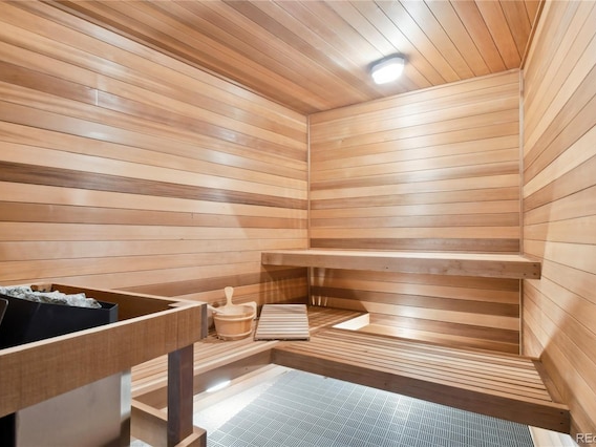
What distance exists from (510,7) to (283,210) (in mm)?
1891

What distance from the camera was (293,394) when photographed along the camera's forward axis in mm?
2668

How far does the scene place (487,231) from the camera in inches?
87.4

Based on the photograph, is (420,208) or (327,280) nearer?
(420,208)

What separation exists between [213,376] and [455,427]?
1.57 m

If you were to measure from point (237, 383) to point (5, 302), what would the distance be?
191cm

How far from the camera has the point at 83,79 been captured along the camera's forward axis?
5.49ft

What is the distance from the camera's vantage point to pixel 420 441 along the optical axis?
6.67 ft

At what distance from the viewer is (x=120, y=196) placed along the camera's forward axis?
1805mm

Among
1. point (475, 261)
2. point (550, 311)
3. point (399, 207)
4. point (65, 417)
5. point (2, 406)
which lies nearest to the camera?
point (2, 406)

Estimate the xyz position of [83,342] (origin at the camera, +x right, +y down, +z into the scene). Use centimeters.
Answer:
(-40, 22, 65)

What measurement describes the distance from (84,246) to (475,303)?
7.71ft

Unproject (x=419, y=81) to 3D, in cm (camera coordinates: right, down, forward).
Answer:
(84, -99, 237)

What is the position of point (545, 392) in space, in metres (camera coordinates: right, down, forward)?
(1.03, 0.70, 1.40)

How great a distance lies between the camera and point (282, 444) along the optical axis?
6.75ft

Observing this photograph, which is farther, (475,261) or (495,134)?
(495,134)

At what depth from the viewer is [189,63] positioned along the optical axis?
6.97ft

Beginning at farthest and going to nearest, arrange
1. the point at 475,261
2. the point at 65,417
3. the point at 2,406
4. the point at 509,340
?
the point at 509,340
the point at 475,261
the point at 65,417
the point at 2,406

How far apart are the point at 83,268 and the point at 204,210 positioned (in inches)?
29.3

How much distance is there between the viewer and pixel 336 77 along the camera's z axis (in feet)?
7.68

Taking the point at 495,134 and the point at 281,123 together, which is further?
the point at 281,123

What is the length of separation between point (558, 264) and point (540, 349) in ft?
2.07

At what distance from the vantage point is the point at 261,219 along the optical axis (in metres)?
2.62
